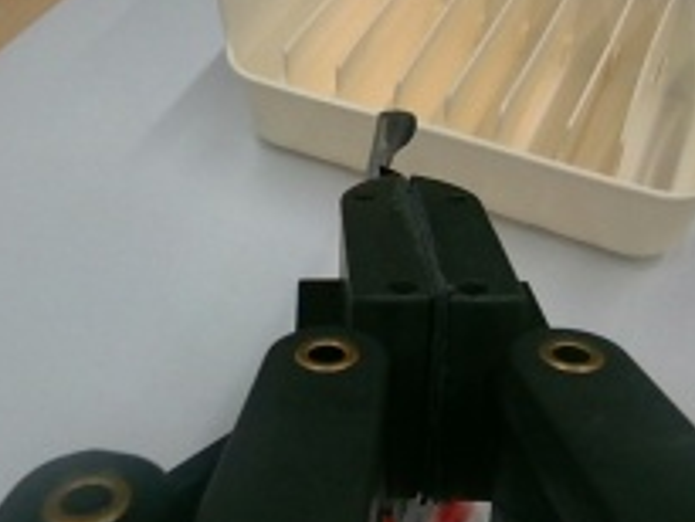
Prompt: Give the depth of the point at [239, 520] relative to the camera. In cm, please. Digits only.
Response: 5.5

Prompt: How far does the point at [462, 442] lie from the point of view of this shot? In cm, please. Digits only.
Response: 9.1

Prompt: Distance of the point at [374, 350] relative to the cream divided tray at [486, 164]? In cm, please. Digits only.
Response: 24.5

